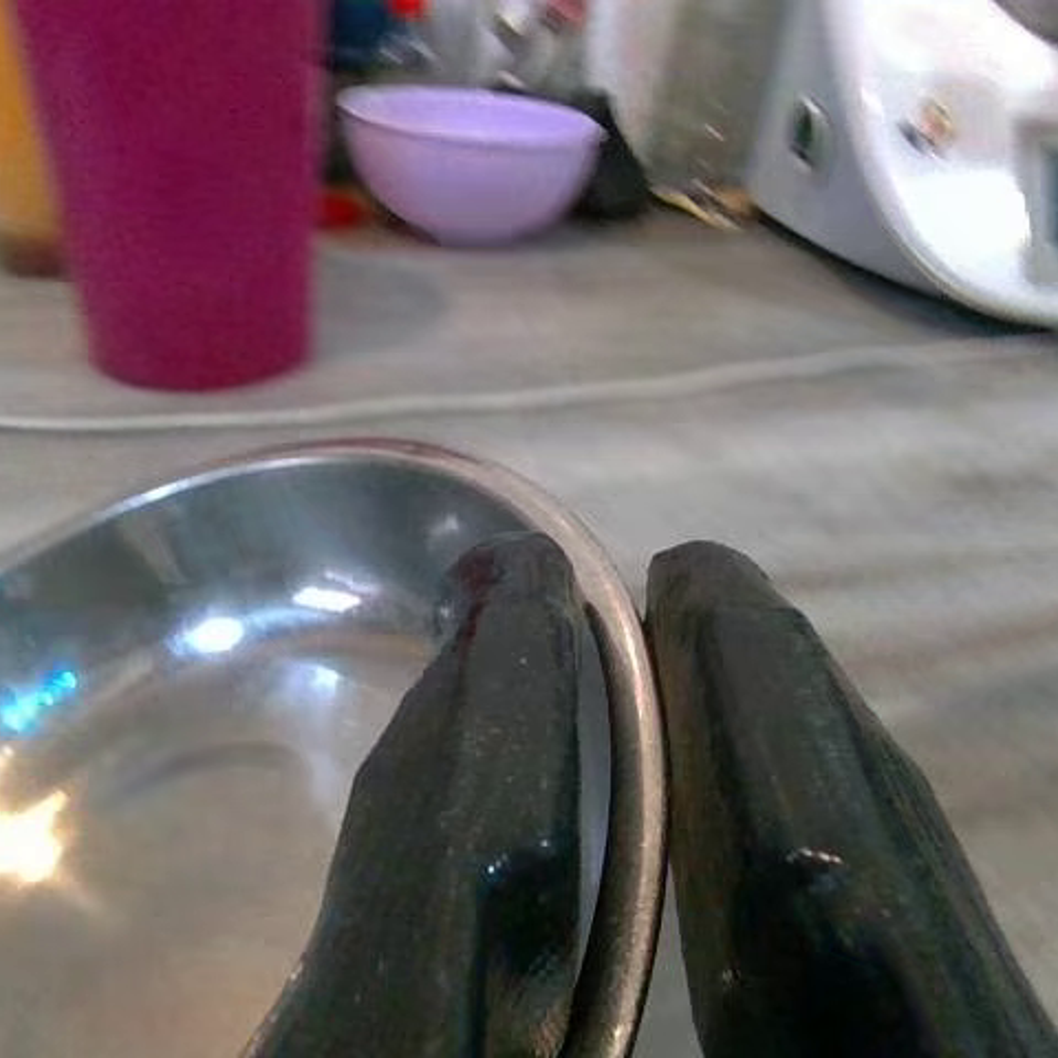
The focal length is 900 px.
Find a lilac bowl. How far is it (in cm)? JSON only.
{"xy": [439, 159], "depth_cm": 45.0}
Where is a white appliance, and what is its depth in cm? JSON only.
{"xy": [992, 170], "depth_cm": 44.7}
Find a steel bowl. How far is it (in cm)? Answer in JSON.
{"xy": [78, 776], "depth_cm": 15.9}
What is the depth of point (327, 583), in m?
0.170
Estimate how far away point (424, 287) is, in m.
0.419
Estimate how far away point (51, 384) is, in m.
0.314
